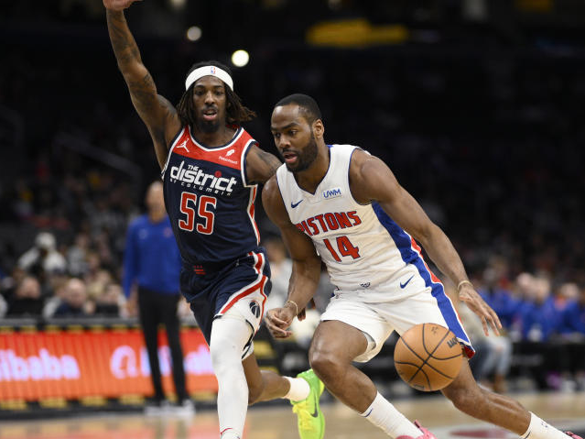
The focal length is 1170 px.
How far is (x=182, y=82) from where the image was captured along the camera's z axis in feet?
92.8

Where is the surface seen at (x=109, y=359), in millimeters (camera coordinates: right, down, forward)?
(-2146, 1643, 13770)

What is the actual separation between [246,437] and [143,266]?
3.19m

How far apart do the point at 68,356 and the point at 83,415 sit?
2.40ft

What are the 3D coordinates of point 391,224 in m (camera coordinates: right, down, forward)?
(0.52, 0.03, 6.12)

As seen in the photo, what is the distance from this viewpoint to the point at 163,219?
510 inches

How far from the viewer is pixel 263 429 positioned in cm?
1113

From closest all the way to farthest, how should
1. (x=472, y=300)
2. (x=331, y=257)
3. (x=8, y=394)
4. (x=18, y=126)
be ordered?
1. (x=472, y=300)
2. (x=331, y=257)
3. (x=8, y=394)
4. (x=18, y=126)

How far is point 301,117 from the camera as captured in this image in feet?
19.1

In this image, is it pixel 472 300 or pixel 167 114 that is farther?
pixel 167 114

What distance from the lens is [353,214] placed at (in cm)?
592

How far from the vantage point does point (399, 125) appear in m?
32.4

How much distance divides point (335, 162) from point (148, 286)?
23.4 ft

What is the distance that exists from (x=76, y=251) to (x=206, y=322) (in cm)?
1278

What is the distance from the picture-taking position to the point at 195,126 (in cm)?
630

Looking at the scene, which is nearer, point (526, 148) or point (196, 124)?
point (196, 124)

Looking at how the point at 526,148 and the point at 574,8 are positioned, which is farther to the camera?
the point at 574,8

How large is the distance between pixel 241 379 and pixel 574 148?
29.0 metres

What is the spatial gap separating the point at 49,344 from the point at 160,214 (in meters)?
2.03

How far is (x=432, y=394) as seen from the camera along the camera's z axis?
58.2ft

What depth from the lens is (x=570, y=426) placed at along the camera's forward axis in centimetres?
1056

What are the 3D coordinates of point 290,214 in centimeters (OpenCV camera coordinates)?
(-1, -2, 604)

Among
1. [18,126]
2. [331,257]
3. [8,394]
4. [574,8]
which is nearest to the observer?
[331,257]
